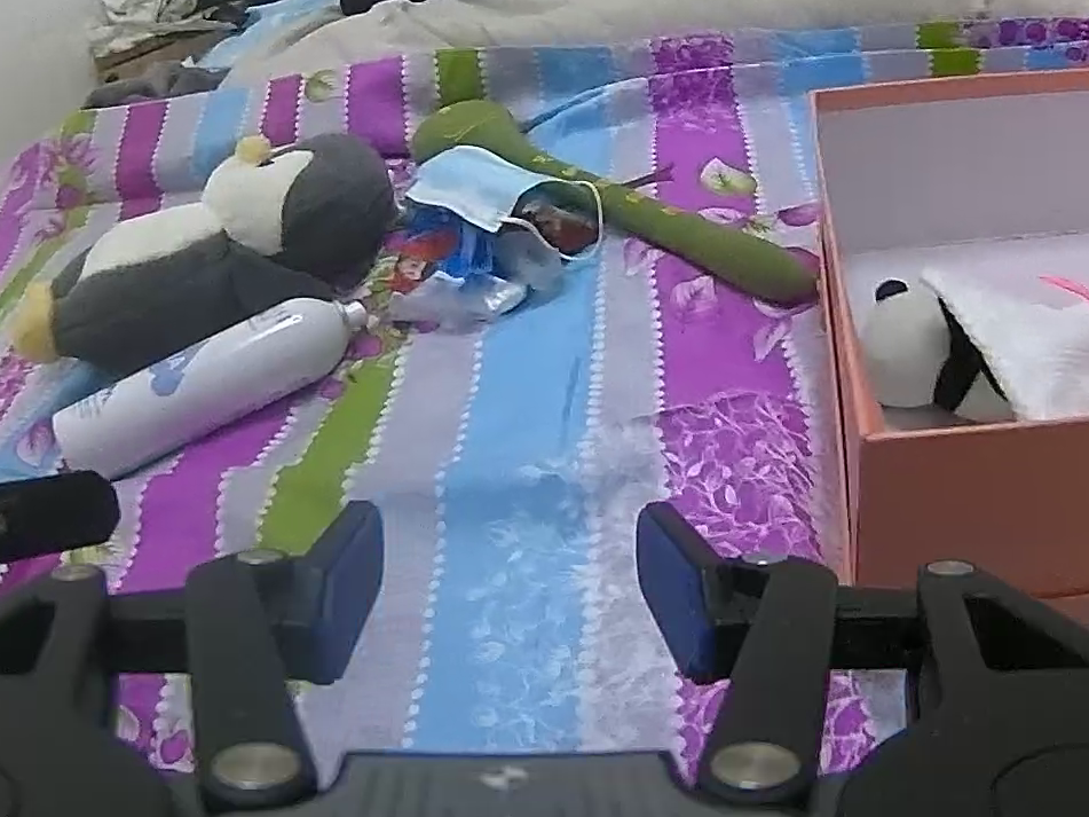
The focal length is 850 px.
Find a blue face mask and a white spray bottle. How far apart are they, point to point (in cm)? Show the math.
Blue face mask: pixel (473, 188), depth ≈ 60.0 cm
White spray bottle: pixel (208, 390), depth ≈ 53.6 cm
Difference across the image ≈ 22.2 cm
Depth difference = 60.0 − 53.6 = 6.4 cm
Total distance = √(difference across the image² + depth difference²) = √(22.2² + 6.4²) = 23.1 cm
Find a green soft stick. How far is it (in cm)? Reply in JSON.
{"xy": [642, 212], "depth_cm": 59.2}
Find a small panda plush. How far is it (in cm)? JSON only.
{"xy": [918, 343], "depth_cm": 37.7}
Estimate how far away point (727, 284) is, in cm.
53.6
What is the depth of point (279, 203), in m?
0.614
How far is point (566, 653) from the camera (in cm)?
34.1
